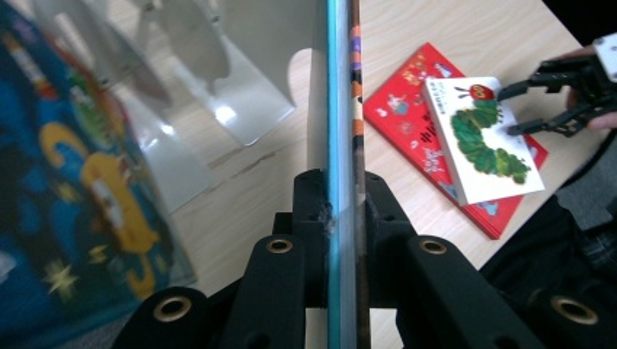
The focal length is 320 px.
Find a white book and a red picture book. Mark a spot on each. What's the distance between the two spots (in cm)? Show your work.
White book: pixel (489, 160), depth: about 41.7 cm
Red picture book: pixel (397, 114), depth: about 42.3 cm
Gap in the image plane: about 13.6 cm
Depth gap = 42.3 - 41.7 = 0.6 cm
Total distance = sqrt(gap in the image plane^2 + depth gap^2) = sqrt(13.6^2 + 0.6^2) = 13.6 cm
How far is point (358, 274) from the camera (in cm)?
7.7
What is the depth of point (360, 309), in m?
0.074
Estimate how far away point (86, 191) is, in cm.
18.7
